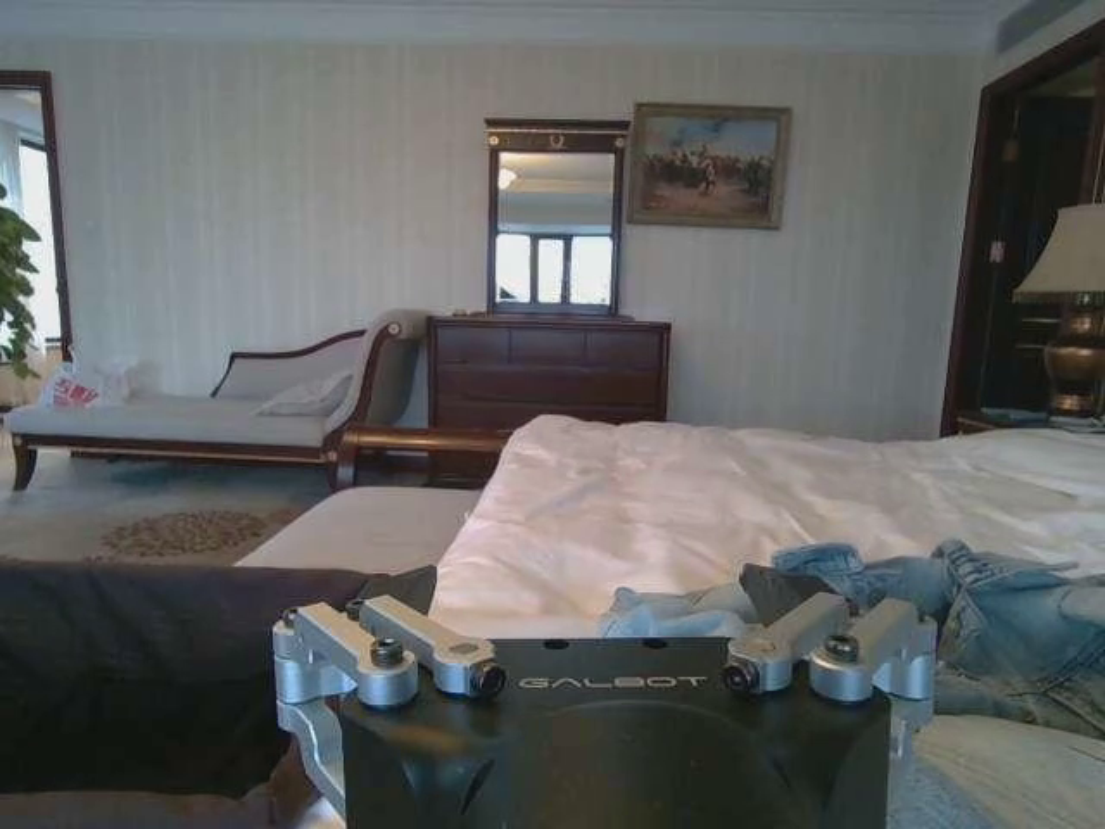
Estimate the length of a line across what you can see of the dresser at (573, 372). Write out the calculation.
Physical size ≈ 114.0 cm
Opposite edges: (429, 372), (667, 372)
Apparent size = 667 − 429 = 238 px
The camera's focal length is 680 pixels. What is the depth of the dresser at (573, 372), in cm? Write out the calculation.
Depth = focal length × physical size / apparent size = 680 × 114.0 / 238 = 325.7 cm
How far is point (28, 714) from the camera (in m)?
0.598
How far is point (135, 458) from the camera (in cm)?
376.1
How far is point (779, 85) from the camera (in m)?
3.488
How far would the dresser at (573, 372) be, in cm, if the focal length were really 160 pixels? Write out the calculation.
Depth = focal length × physical size / apparent size = 160 × 114.0 / 238 = 76.6 cm
